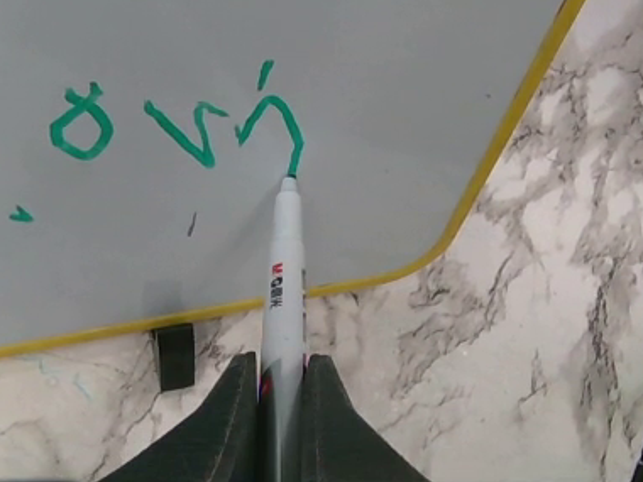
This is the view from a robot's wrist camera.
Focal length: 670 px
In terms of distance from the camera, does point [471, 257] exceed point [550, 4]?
Yes

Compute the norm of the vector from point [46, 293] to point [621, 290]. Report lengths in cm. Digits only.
26.3

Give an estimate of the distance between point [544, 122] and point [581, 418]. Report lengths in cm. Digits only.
15.1

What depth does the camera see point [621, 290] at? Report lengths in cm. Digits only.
32.6

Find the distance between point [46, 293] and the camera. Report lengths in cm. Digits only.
21.1

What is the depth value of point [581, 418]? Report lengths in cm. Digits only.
29.6

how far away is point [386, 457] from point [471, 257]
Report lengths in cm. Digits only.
23.0

